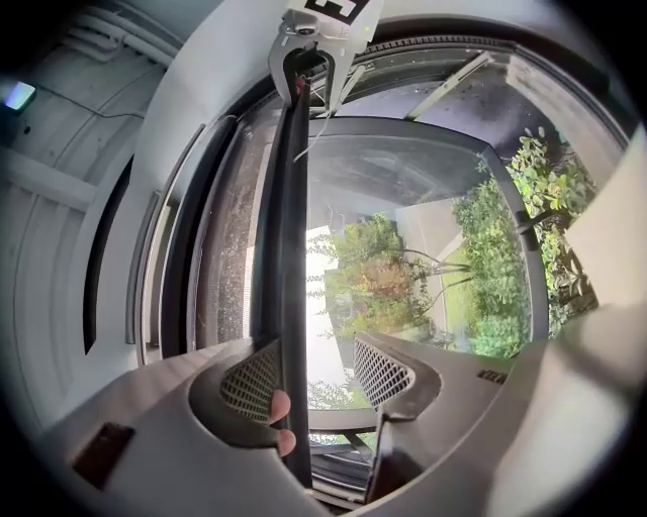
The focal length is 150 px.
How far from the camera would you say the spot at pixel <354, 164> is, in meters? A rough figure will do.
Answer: 0.33 meters.
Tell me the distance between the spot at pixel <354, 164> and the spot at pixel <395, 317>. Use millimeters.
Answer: 348 millimeters.
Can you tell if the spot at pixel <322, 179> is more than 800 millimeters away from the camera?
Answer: No.
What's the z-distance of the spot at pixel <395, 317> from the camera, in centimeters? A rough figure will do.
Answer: 24 centimeters.
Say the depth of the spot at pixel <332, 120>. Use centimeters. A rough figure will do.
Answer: 32 centimeters.
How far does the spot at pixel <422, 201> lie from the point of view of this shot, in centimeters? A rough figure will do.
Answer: 30 centimeters.
